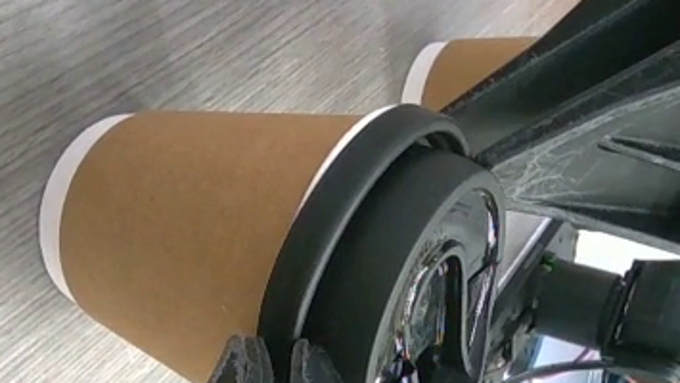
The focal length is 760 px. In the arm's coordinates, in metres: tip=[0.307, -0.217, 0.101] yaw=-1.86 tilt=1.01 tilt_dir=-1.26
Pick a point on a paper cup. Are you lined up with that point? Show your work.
Paper cup: pixel (447, 67)
Spot straight below the gripper: (185, 317)
Gap right in the image ≈ 0.222 m
Gap up in the image ≈ 0.028 m
Image right, in the arm's axes = (cos(yaw), sin(yaw)) = (cos(-1.86), sin(-1.86)) = (-0.285, -0.958)
Image up, in the arm's axes = (-sin(yaw), cos(yaw)) = (0.958, -0.285)
Move = gap right × image right + gap up × image up = 0.222 × (-0.285, -0.958) + 0.028 × (0.958, -0.285) = (-0.036, -0.221) m
New position = tip + move = (0.307, -0.217) + (-0.036, -0.221) = (0.271, -0.438) m
Length of the move = √((-0.036)² + (-0.221)²) = 0.224 m
Lined up (within 0.02 m)? 0.224 ≥ 0.02, so no
